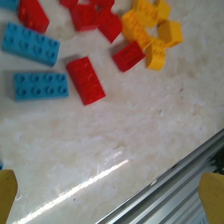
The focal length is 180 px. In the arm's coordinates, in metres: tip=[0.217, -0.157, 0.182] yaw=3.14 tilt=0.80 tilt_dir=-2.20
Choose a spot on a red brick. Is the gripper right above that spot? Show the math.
Red brick: at (85, 80)
Going straight down, the gripper lands at: (40, 158)
Error right in the picture ≈ 0.048 m
Error up in the picture ≈ 0.106 m
Picture right, in the arm's axes = (cos(yaw), sin(yaw)) = (cos(3.14), sin(3.14)) = (-1.000, 0.002)
Picture up, in the arm's axes = (-sin(yaw), cos(yaw)) = (-0.002, -1.000)
Move = error right × picture right + error up × picture up = 0.048 × (-1.000, 0.002) + 0.106 × (-0.002, -1.000) = (-0.048, -0.106) m
New position = tip + move = (0.217, -0.157) + (-0.048, -0.106) = (0.169, -0.263) m
Length of the move = √((-0.048)² + (-0.106)²) = 0.116 m
Lined up (within 0.02 m)? 0.116 ≥ 0.02, so no
